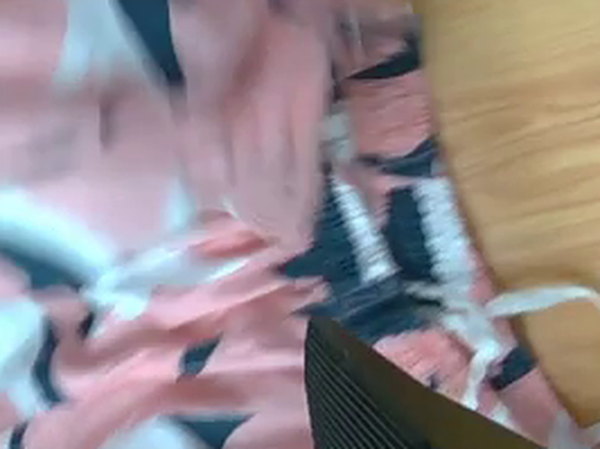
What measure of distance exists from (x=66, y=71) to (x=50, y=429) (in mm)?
183

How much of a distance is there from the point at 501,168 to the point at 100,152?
13.6 centimetres

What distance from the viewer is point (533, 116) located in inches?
11.63

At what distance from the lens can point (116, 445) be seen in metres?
0.332

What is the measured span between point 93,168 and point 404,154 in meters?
0.114

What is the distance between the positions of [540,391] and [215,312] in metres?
0.117

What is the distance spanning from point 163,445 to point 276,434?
0.044m

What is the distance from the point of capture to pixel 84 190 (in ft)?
0.808

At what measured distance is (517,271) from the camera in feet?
1.026

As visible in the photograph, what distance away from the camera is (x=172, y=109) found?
0.237 meters

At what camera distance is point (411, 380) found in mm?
120

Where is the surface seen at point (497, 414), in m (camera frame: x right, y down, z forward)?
(0.067, 0.066, 0.320)

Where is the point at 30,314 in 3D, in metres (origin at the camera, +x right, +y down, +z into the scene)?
(-0.107, 0.036, 0.338)

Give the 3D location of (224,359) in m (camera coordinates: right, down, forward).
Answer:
(-0.028, 0.050, 0.322)

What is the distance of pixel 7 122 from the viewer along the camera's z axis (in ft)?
0.792

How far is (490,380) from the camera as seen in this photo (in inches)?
12.58

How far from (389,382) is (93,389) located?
0.820 feet

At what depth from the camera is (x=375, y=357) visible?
130 millimetres
